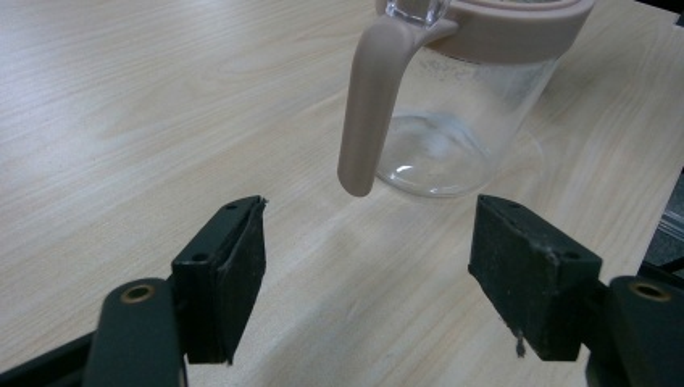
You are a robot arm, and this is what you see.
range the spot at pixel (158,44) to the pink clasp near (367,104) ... 227 mm
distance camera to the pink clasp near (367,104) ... 121 mm
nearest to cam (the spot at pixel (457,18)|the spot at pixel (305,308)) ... The spot at pixel (457,18)
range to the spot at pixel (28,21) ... 274 mm
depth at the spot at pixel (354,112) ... 127 mm
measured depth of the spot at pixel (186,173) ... 185 mm
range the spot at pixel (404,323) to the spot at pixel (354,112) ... 87 mm
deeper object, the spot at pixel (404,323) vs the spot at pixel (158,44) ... The spot at pixel (158,44)
